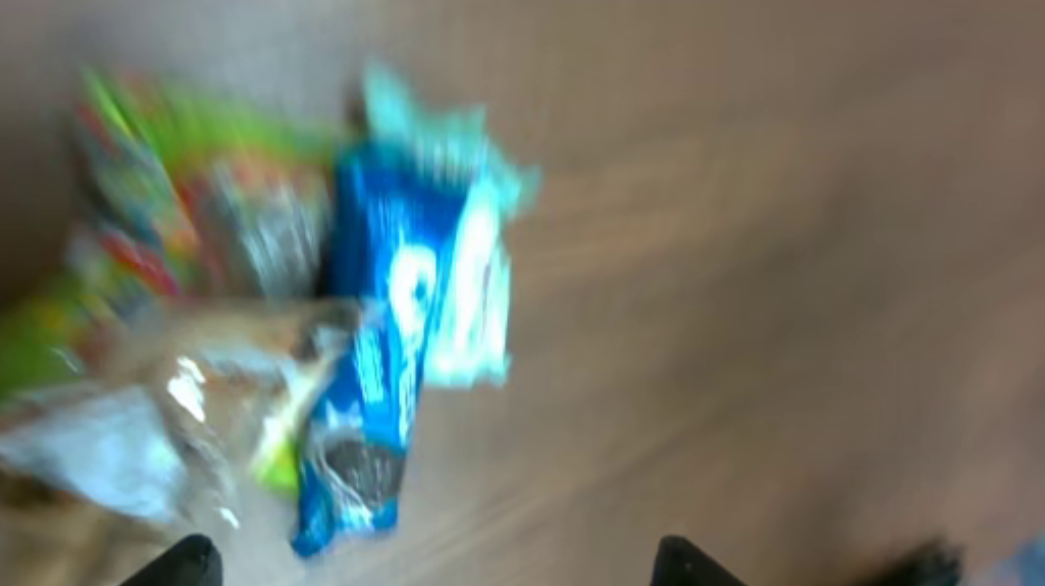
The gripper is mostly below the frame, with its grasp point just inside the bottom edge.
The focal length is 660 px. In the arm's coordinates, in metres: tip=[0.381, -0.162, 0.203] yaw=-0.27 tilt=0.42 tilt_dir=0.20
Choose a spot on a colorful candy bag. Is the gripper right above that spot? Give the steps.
Colorful candy bag: at (445, 139)
Where the gripper would land: (269, 335)
Offset right in the image ≈ 0.078 m
Offset up in the image ≈ 0.065 m
Image right, in the arm's axes = (cos(yaw), sin(yaw)) = (cos(-0.27), sin(-0.27)) = (0.964, -0.267)
Image up, in the arm's axes = (-sin(yaw), cos(yaw)) = (0.267, 0.964)
Move = offset right × image right + offset up × image up = 0.078 × (0.964, -0.267) + 0.065 × (0.267, 0.964) = (0.093, 0.042) m
Goal = tip + move = (0.381, -0.162) + (0.093, 0.042) = (0.474, -0.120) m
Length of the move = √(0.093² + 0.042²) = 0.102 m
Lined up (within 0.02 m)? 0.102 ≥ 0.02, so no
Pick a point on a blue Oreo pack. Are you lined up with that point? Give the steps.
Blue Oreo pack: at (398, 204)
Where the gripper would land: (269, 335)
Offset right in the image ≈ 0.054 m
Offset up in the image ≈ 0.040 m
Image right, in the arm's axes = (cos(yaw), sin(yaw)) = (cos(-0.27), sin(-0.27)) = (0.964, -0.267)
Image up, in the arm's axes = (-sin(yaw), cos(yaw)) = (0.267, 0.964)
Move = offset right × image right + offset up × image up = 0.054 × (0.964, -0.267) + 0.040 × (0.267, 0.964) = (0.063, 0.024) m
Goal = tip + move = (0.381, -0.162) + (0.063, 0.024) = (0.444, -0.138) m
Length of the move = √(0.063² + 0.024²) = 0.067 m
Lined up (within 0.02 m)? 0.067 ≥ 0.02, so no
